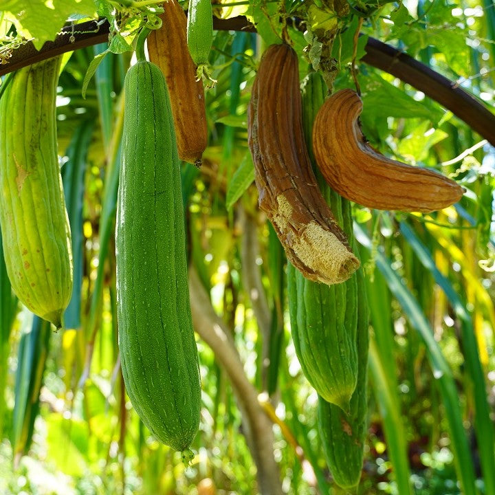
- The curved dried gourd at <293, 172>: less than 70cm from camera?
- no
- The green leaf at <240, 181>: less than 50cm from camera?
- no
- The surface at <381, 50>: less than 200cm from camera?
- yes
- The ridged gourd skin at <155, 267>: less than 39cm from camera?
- no
- The surface at <146, 372>: less than 180cm from camera?
- yes
- The broad green leaf at <392, 102>: less than 210cm from camera?
- yes
